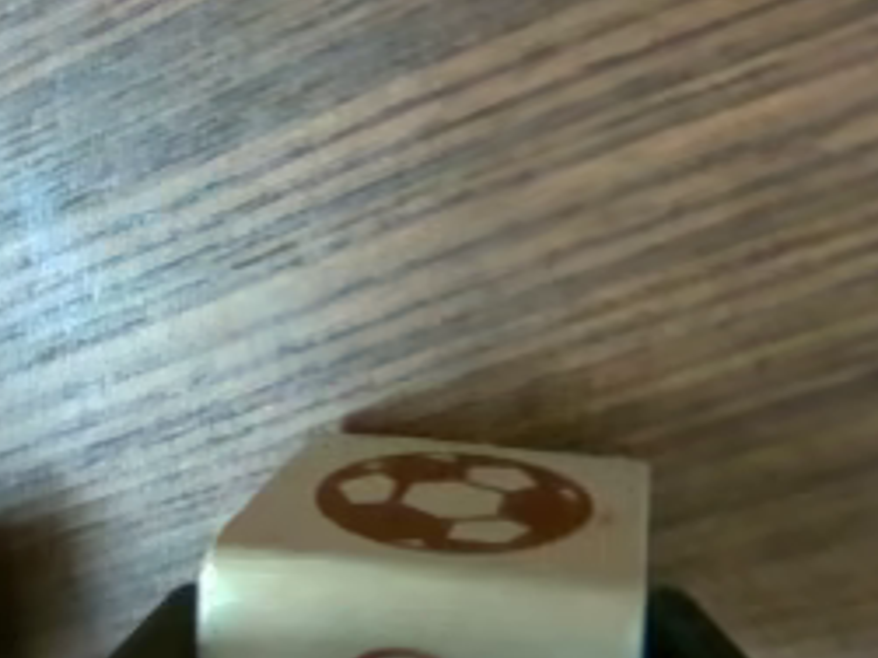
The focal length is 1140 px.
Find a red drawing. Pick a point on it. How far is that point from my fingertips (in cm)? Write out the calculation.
Where the fingertips would meet: pixel (427, 641), depth ≈ 9.5 cm
Red drawing: pixel (428, 502), depth ≈ 9.2 cm
Ahead = object depth − fingertip depth = 9.2 − 9.5 = -0.3 cm
Right of the fingertips ≈ 0.0 cm
Down from the fingertips ≈ -1.2 cm
Total distance = √(ahead² + right² + down²) = √((-0.3)² + 0.0² + (-1.2)²) = 1.2 cm
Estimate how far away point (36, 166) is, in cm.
11.5
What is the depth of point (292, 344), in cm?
11.0
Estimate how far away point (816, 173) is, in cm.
9.6
